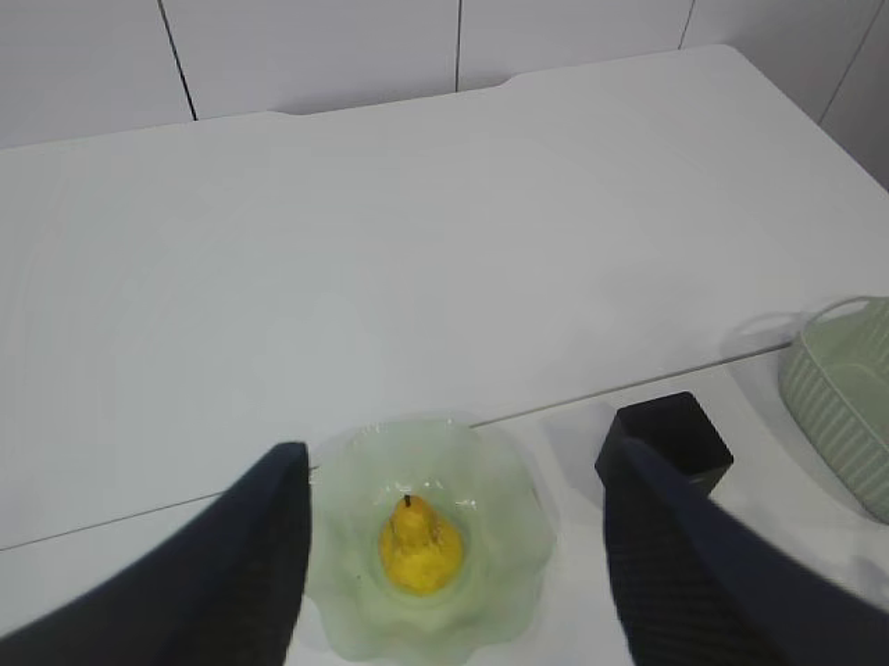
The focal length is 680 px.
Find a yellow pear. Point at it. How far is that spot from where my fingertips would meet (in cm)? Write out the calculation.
Where the fingertips would meet: pixel (458, 489), depth ≈ 12.0 cm
Yellow pear: pixel (421, 547), depth ≈ 55.6 cm
Forward = object depth − fingertip depth = 55.6 − 12.0 = 43.6 cm
Right of the fingertips ≈ -2.1 cm
Down from the fingertips ≈ 16.1 cm
Distance = √(forward² + right² + down²) = √(43.6² + (-2.1)² + 16.1²) = 46.5 cm
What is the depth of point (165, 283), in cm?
81.5
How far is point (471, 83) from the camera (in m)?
1.110
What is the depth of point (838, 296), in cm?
83.3
